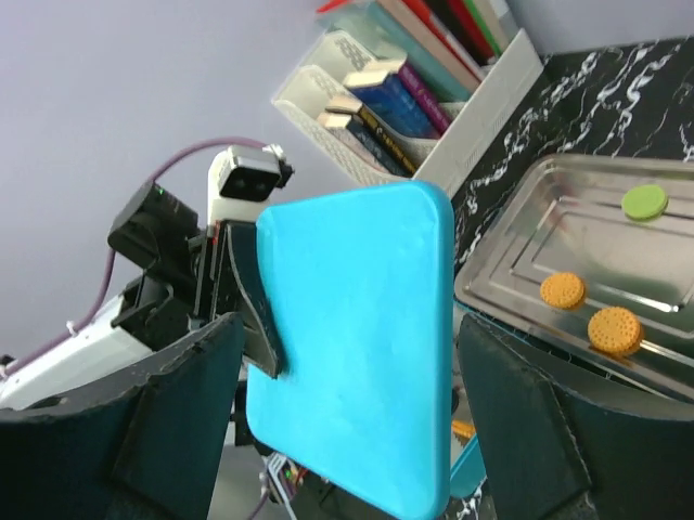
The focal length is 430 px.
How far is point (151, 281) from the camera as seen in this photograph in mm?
420

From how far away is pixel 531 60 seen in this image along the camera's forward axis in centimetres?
72.9

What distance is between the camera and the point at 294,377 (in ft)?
0.96

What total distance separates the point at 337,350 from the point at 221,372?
14.4cm

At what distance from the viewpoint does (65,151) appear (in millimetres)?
662

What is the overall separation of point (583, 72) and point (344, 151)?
41.4cm

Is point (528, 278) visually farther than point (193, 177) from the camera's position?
No

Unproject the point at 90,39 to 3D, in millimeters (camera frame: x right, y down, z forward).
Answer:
(-394, -341, 634)

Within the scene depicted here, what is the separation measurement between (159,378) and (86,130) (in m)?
0.73

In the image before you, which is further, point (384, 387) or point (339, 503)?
point (339, 503)

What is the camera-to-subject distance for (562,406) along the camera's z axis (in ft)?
0.24

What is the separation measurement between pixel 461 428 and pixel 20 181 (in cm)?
72.6

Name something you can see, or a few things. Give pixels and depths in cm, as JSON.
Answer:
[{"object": "green cookie", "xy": [646, 202], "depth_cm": 48.7}]

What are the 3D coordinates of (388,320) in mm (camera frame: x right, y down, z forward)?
(21, 31, 234)

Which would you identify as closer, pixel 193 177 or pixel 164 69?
pixel 164 69

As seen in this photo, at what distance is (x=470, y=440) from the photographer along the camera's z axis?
436 millimetres

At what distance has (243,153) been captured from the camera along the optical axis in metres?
0.33

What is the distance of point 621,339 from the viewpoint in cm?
42.6
